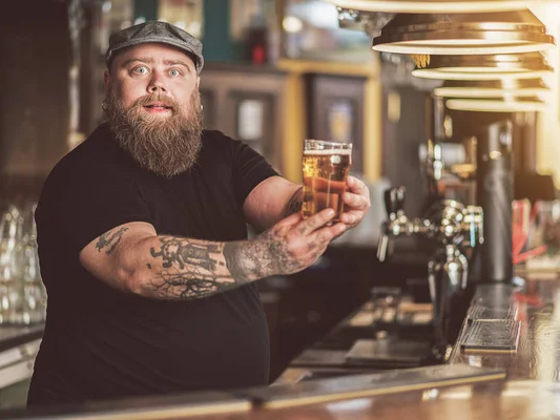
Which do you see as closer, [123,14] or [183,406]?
[183,406]

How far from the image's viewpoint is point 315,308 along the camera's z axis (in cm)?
733

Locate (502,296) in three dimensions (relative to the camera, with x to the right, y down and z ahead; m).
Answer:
(0.72, 0.28, 3.31)

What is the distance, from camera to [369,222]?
9434mm

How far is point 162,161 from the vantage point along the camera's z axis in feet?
8.30

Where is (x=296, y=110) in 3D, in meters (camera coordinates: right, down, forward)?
(0.17, -1.00, 10.24)

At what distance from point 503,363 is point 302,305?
17.1 feet

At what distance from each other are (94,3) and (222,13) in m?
4.31

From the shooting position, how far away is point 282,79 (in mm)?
9766

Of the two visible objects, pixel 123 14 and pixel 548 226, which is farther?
pixel 123 14

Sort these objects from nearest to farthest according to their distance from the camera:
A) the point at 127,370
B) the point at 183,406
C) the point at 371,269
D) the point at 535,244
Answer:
the point at 183,406
the point at 127,370
the point at 535,244
the point at 371,269

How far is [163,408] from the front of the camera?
5.34 ft

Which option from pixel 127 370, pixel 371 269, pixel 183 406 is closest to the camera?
pixel 183 406

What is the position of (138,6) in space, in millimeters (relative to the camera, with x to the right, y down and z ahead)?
(-1298, -1861, 9342)

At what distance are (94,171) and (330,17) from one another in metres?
8.17

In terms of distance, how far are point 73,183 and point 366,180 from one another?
8.07m

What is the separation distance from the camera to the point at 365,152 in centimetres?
1070

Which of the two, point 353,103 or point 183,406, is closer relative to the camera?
point 183,406

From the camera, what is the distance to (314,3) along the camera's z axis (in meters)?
10.3

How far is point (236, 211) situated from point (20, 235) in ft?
4.98

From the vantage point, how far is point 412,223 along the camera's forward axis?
10.4 feet

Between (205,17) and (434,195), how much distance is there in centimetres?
641

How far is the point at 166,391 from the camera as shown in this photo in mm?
2372
